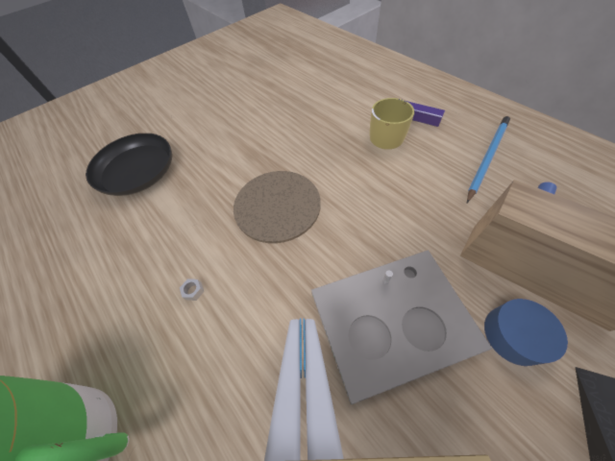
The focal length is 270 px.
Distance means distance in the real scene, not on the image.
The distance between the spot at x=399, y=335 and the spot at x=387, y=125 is 8.1 inches.
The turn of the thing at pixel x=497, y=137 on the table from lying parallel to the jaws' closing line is 55 deg.
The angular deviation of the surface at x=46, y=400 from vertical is 2 deg.
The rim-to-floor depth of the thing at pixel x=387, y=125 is 1.3 inches.
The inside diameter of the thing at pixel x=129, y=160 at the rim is 3.6 inches.
